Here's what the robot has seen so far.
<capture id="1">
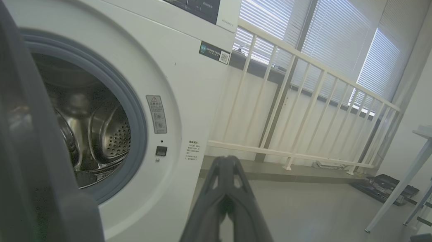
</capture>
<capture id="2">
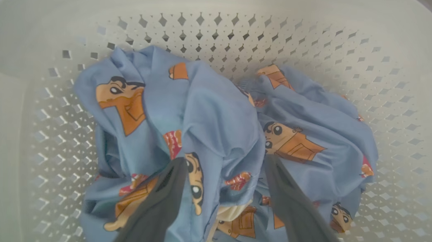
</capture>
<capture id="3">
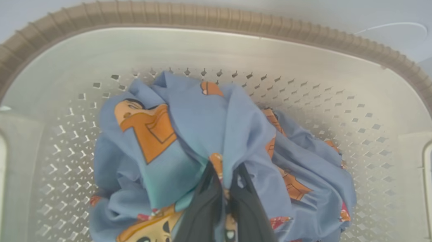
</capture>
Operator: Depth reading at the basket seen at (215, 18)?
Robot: 11 centimeters
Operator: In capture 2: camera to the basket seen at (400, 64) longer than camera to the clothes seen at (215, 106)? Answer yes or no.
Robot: yes
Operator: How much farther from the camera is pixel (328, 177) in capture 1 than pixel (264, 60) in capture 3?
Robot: 158 centimeters
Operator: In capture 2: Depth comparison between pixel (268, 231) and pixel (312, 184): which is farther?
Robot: pixel (268, 231)
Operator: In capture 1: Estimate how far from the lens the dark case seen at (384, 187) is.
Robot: 176 centimeters
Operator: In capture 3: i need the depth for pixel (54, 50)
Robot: 11 centimeters
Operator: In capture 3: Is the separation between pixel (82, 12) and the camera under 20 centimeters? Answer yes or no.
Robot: yes
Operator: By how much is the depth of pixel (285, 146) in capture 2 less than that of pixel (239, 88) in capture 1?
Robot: 122 centimeters
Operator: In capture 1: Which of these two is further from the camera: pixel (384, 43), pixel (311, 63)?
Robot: pixel (384, 43)
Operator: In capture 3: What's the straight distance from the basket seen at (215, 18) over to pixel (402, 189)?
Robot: 20 centimeters
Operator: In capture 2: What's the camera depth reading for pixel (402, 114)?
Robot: 16 centimeters
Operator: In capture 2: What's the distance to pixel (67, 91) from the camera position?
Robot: 12 centimeters
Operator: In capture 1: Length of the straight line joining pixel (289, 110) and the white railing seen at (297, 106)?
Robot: 8 centimeters
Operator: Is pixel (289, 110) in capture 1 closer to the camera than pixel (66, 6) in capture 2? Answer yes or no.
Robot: no
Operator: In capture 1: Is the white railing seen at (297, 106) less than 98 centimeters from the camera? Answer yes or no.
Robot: no
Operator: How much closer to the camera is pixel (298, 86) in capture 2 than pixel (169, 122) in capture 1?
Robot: 25 centimeters
